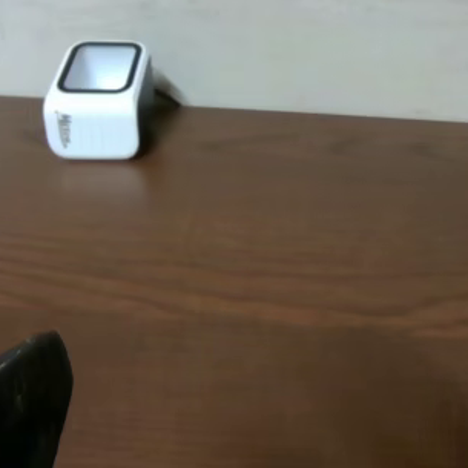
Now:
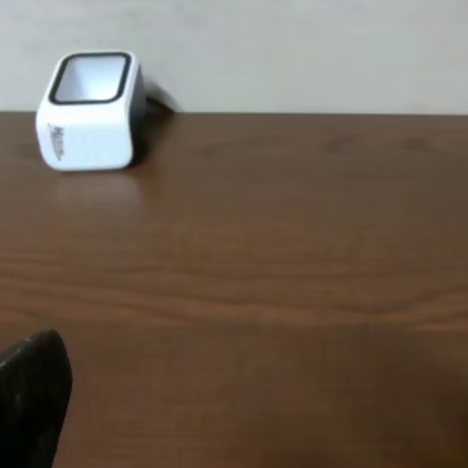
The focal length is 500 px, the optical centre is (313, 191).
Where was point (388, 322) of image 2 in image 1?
[389, 326]
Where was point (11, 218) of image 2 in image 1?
[14, 204]
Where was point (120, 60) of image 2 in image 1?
[130, 51]
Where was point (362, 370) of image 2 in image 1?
[362, 373]
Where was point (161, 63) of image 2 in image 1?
[170, 56]
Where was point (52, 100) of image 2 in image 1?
[61, 87]
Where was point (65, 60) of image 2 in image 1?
[74, 48]
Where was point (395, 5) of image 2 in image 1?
[407, 9]
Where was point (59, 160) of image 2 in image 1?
[64, 148]
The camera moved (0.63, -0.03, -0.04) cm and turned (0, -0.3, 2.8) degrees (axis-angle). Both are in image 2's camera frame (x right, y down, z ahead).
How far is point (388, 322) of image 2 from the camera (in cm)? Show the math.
Match in image 1: (389, 326)
Lens distortion: small
With the camera's turn undone = (389, 326) rotated by (0, 0.3, -2.8) degrees = (398, 322)
Shift in x = 398 - 388 = 10 px
Pixels from centre = 398 - 313 = 85 px
Depth = (focal length * move right - pixels from centre * move ahead) / shift = (500 * 0.63 - 85 * (-0.04)) / 10 = (315 - (-3.4)) / 10 = 318.4 / 10 = 31.8 cm
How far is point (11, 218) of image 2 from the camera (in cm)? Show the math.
Match in image 1: (14, 204)
Lens distortion: small
With the camera's turn undone = (14, 204) rotated by (0, 0.3, -2.8) degrees = (19, 218)
Shift in x = 19 - 11 = 8 px, too small to triangulate
Depth ≈ 42.2 cm
